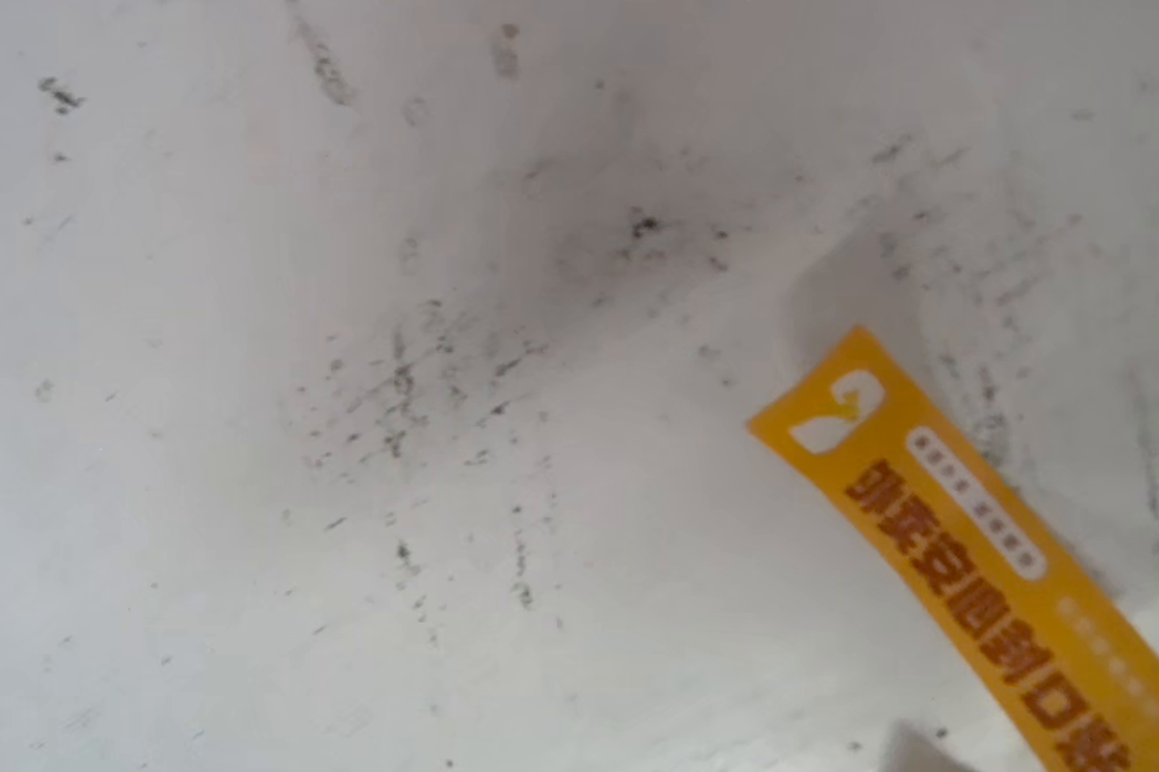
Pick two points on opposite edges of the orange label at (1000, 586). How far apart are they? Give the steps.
Actual span ≈ 2.0 cm
Edge pixels: (946, 633), (1055, 539)
Span in pixels = √((1055 − 946)² + (633 − 539)²) = 144 px
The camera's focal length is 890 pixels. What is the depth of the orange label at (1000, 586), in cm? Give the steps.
Depth = focal length × actual span / span in pixels = 890 × 2.0 / 144 = 12.4 cm
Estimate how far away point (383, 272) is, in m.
0.15
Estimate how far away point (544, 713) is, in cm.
15.3
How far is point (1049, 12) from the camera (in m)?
0.12
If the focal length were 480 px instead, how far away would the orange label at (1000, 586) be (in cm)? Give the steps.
Depth = focal length × actual span / span in pixels = 480 × 2.0 / 144 = 6.7 cm
